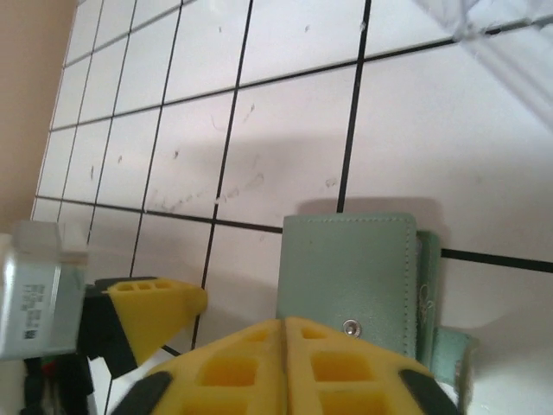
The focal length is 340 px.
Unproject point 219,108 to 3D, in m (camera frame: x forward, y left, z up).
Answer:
(0.262, 0.043, 0.079)

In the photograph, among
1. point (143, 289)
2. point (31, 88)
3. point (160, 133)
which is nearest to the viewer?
point (143, 289)

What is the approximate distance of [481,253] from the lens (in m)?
0.140

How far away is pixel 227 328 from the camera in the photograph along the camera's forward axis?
221 millimetres

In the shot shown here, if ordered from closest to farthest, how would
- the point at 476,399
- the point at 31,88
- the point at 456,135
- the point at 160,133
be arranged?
the point at 476,399 < the point at 456,135 < the point at 160,133 < the point at 31,88

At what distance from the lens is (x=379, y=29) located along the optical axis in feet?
0.610

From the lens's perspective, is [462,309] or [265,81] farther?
[265,81]

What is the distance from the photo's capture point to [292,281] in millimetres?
173

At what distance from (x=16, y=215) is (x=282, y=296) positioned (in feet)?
1.762

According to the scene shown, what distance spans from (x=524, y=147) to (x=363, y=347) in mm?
117

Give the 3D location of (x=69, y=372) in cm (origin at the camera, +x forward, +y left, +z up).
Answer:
(15.6, 9.5, -7.4)

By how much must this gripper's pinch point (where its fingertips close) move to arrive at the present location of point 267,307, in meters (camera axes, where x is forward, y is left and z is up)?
(0.111, 0.007, -0.023)

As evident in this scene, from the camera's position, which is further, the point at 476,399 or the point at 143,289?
the point at 143,289

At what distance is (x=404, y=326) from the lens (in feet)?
0.449

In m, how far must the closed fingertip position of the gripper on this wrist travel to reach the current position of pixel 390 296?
0.066

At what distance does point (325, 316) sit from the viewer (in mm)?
158

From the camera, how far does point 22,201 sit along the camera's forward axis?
527 millimetres

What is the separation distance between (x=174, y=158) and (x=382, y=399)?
0.266 metres

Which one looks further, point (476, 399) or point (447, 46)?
point (447, 46)

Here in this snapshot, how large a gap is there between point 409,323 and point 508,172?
74 millimetres

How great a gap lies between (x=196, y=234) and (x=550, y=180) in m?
0.210

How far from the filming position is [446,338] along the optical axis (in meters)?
0.141

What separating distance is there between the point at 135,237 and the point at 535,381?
0.960 feet

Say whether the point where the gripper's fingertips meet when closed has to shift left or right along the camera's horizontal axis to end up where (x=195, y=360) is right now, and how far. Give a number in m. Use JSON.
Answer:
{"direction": "left", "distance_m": 0.018}

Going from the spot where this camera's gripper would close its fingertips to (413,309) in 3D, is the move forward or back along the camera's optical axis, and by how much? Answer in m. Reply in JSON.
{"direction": "forward", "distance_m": 0.043}

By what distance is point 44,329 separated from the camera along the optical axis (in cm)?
12.5

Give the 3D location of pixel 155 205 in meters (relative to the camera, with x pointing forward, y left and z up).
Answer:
(0.296, 0.104, 0.005)
